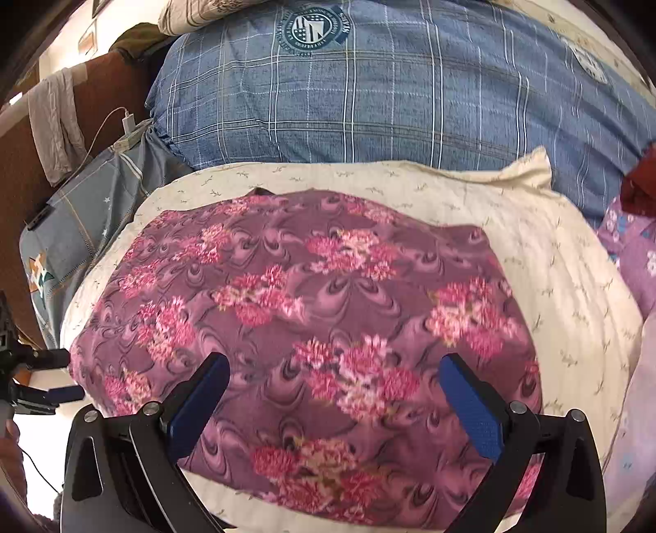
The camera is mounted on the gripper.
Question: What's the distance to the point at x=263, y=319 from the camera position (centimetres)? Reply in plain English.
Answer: The point at x=263, y=319 sits 16.4 cm from the camera.

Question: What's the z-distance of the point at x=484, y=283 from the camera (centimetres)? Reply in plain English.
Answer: The z-distance from the camera to the point at x=484, y=283 is 16.2 cm.

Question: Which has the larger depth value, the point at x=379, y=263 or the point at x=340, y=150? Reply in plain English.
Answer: From the camera's viewpoint, the farther of the point at x=379, y=263 and the point at x=340, y=150 is the point at x=340, y=150.

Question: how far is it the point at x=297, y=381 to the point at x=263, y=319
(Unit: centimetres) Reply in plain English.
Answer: The segment joining the point at x=297, y=381 and the point at x=263, y=319 has a length of 4.8 cm.

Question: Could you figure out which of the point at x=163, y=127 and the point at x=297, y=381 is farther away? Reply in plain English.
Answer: When the point at x=163, y=127 and the point at x=297, y=381 are compared by camera distance, the farther is the point at x=163, y=127.

